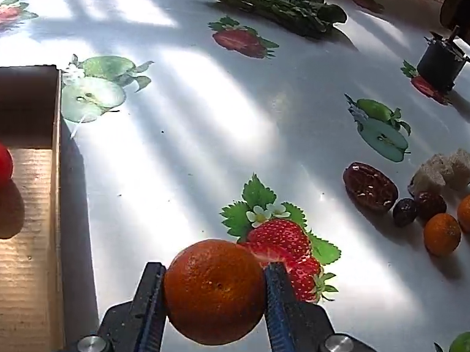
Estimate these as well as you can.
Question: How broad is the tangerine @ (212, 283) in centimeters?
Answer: 2.9 centimeters

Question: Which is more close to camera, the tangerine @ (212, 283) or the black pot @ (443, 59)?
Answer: the tangerine

